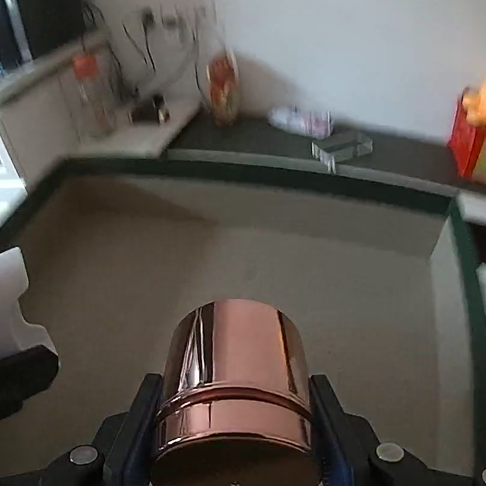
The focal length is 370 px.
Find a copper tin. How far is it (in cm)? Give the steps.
Position in the image: (238, 384)
Endpoints: (156, 417), (309, 399)
Size in the image = sqrt((309 - 156)**2 + (417 - 399)**2) = 154 px
Actual size ~ 3.9 cm
Distance = focal length * actual size / size in the image = 370 * 3.9 / 154 = 9.4 cm
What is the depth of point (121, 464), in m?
0.07
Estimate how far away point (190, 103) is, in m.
1.06
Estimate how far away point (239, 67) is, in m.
0.97
